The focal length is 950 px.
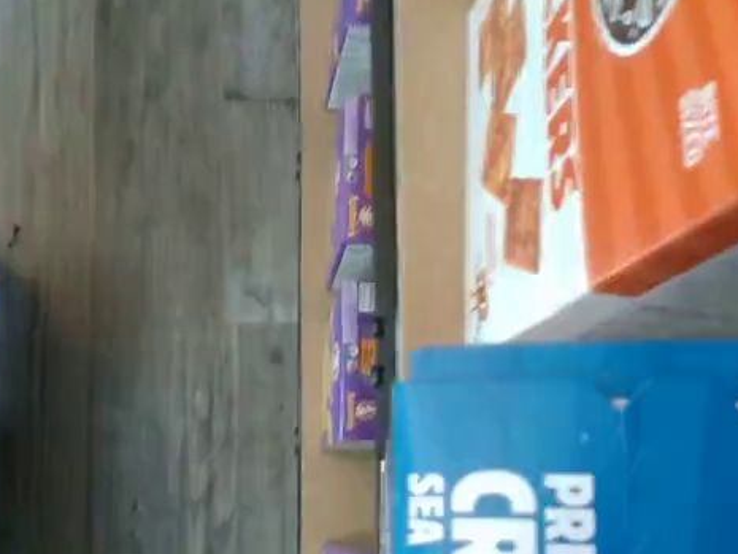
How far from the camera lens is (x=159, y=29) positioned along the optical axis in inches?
44.86

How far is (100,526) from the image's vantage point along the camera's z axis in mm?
1007

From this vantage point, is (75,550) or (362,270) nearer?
(362,270)

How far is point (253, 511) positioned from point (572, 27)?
0.870 m

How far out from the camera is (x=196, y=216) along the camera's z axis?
43.08 inches

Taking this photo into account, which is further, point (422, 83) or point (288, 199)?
point (288, 199)

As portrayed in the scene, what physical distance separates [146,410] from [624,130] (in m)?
0.906

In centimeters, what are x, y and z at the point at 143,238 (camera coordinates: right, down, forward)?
(-25.1, -4.2, 108.1)

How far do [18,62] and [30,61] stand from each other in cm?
1.4

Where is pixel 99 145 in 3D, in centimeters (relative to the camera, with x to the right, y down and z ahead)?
(-30.2, -14.7, 109.8)

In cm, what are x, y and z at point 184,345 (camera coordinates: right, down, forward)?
(-20.3, 7.5, 106.0)

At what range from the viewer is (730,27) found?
15.8cm

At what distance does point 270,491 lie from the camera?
3.400 ft

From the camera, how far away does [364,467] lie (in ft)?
3.227

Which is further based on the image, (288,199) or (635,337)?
(288,199)

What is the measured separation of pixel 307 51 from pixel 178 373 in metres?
0.387

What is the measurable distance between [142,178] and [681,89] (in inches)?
38.41

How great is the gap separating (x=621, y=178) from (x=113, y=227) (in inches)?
37.03

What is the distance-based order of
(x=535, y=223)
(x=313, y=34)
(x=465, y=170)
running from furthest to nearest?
1. (x=313, y=34)
2. (x=465, y=170)
3. (x=535, y=223)

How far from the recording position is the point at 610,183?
0.684 feet

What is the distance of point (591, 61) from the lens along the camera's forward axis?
8.73 inches

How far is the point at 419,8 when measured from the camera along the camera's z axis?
1.244 feet

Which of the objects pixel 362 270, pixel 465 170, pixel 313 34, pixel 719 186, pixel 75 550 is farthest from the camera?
pixel 313 34
